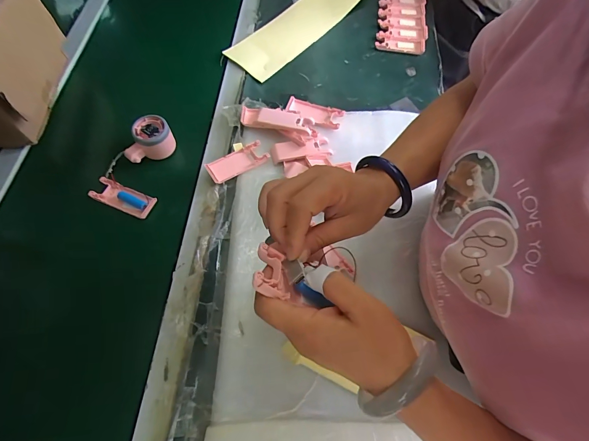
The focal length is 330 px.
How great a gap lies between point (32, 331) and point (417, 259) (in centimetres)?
58.7

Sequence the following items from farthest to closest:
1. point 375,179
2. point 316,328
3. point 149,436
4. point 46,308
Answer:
point 46,308 → point 149,436 → point 375,179 → point 316,328

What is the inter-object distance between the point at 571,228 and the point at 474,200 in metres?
0.074

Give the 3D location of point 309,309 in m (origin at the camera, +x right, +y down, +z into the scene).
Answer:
(0.011, 0.065, 0.237)

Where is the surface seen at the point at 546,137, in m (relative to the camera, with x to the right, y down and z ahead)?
(0.164, -0.054, 0.212)

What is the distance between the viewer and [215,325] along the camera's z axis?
451mm

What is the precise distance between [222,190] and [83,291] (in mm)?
275

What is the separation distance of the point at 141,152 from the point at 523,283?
21.46 inches

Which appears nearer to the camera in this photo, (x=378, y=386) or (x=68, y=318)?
(x=378, y=386)

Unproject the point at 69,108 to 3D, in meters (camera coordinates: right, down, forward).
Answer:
(-0.440, -0.219, 0.636)

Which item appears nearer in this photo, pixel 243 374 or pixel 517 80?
pixel 517 80

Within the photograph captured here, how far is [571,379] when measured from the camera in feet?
0.611

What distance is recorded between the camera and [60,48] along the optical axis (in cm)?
62.2

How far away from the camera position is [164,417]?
0.402 metres

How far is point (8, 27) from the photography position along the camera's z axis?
50.2cm

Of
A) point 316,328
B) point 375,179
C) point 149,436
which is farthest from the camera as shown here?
point 149,436

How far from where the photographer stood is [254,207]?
51.4 cm

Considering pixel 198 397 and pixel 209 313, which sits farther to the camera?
pixel 209 313

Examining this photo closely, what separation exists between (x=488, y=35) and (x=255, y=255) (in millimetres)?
376

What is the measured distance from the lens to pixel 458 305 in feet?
0.909

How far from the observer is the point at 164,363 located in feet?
1.417

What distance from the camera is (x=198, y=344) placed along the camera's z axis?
440mm

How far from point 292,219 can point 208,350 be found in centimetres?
28.1
